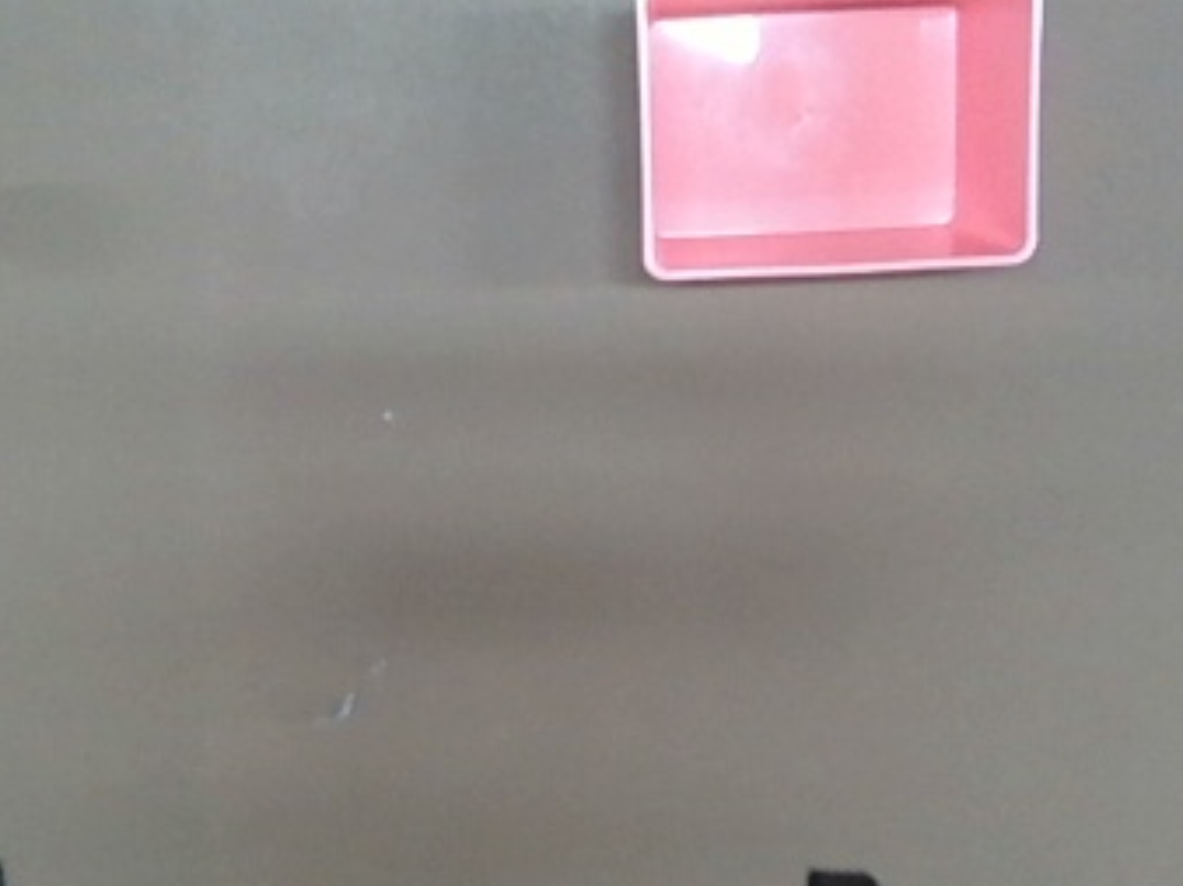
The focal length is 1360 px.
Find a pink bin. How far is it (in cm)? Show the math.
Position in the image: (838, 117)
Endpoints: (640, 125), (1039, 112)
Apparent span = sqrt((1039 - 640)^2 + (125 - 112)^2) = 399 px
Physical span ≈ 15.3 cm
Distance = focal length * physical span / apparent span = 1360 * 15.3 / 399 = 52.2 cm
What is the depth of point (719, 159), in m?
0.557
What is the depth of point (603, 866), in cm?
61.9
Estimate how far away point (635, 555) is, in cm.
59.1
